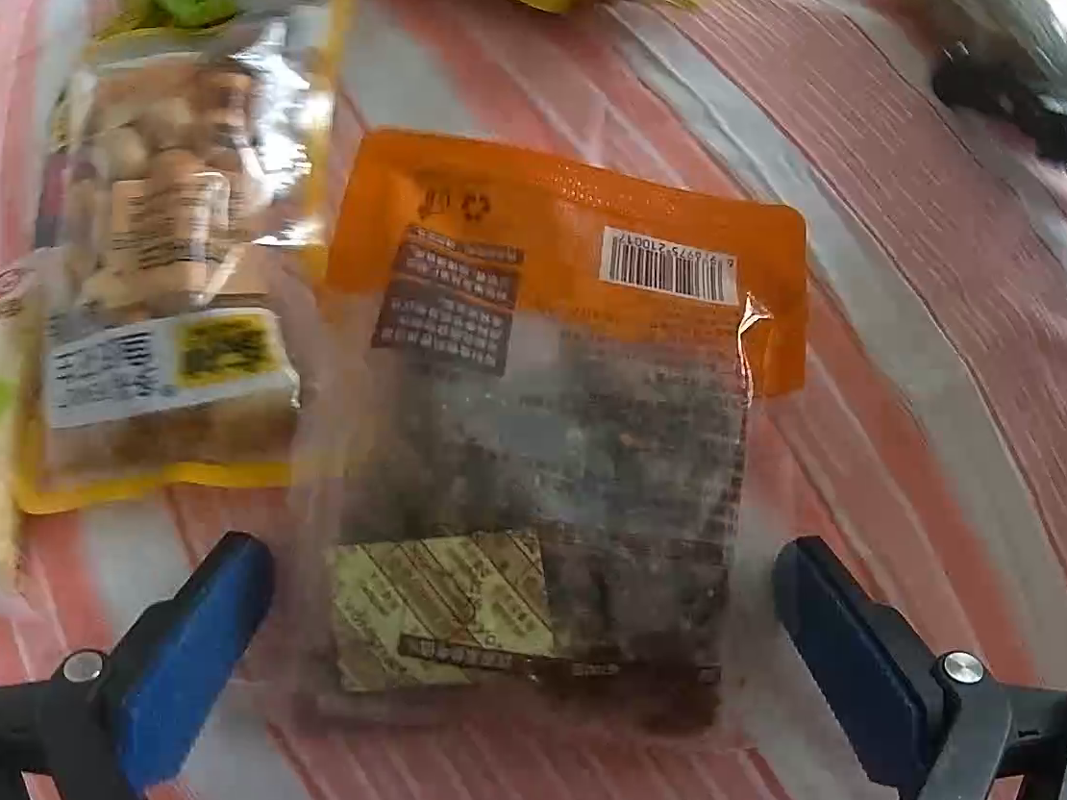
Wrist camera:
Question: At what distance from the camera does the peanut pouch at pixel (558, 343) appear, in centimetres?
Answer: around 11.8 cm

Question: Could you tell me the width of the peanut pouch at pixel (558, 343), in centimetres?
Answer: around 8.8 cm

